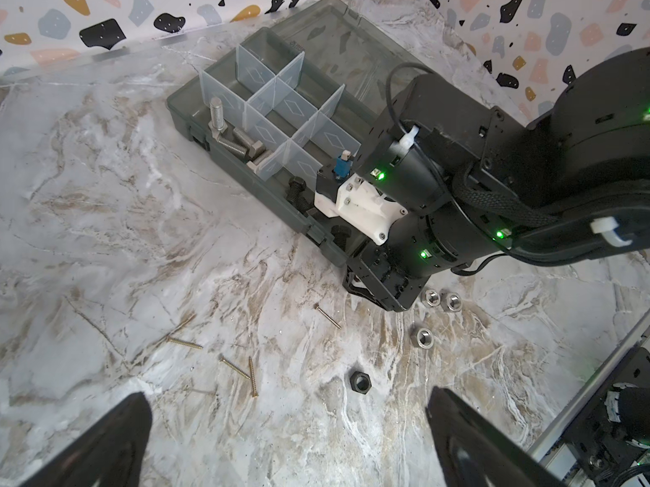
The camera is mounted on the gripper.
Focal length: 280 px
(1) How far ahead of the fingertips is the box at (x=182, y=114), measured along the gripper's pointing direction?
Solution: 32.2 cm
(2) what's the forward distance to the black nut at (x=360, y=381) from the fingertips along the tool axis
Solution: 16.9 cm
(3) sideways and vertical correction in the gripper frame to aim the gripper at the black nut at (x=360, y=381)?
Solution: Right: 8.2 cm, down: 19.1 cm
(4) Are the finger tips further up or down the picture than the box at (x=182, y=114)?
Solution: Down
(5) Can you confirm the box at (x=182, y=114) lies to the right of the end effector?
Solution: Nope
